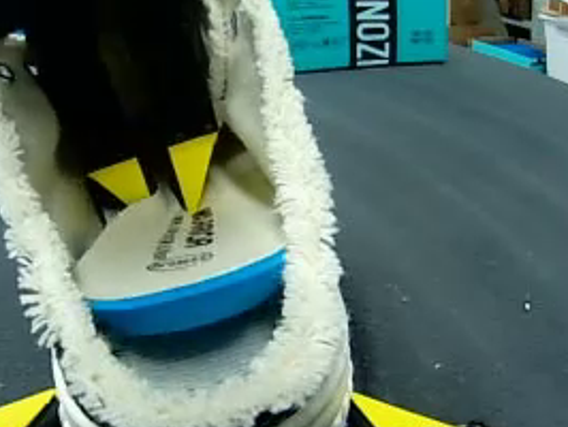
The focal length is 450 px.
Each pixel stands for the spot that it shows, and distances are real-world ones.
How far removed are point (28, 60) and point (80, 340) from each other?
105 millimetres

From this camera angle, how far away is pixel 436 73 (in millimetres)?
446

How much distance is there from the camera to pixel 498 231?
0.615 feet

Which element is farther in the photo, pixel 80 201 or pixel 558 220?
pixel 558 220

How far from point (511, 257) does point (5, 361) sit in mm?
197

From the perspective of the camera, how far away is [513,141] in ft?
0.93

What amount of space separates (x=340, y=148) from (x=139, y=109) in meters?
0.14

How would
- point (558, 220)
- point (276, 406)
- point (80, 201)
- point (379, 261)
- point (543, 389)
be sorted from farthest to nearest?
1. point (558, 220)
2. point (379, 261)
3. point (80, 201)
4. point (543, 389)
5. point (276, 406)

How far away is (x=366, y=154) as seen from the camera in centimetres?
25.8

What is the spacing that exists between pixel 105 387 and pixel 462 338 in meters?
0.11

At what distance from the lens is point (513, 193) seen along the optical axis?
0.22 metres

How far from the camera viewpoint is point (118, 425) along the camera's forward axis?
0.07m

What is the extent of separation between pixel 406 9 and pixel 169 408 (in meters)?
0.48

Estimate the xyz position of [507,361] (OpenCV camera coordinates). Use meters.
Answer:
(0.073, 0.045, 0.125)

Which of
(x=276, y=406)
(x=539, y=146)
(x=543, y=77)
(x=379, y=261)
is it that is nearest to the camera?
(x=276, y=406)

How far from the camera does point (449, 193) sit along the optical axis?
0.22 metres

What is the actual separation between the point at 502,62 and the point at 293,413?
0.59 m

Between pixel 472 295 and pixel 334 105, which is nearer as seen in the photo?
pixel 472 295

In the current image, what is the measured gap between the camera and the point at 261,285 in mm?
97

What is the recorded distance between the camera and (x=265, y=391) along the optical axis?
7.3 centimetres

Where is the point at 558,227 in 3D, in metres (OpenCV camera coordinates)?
(0.135, 0.005, 0.190)

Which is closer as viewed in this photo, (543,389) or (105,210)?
(543,389)

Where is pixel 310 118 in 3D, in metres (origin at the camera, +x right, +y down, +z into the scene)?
(0.020, -0.067, 0.314)
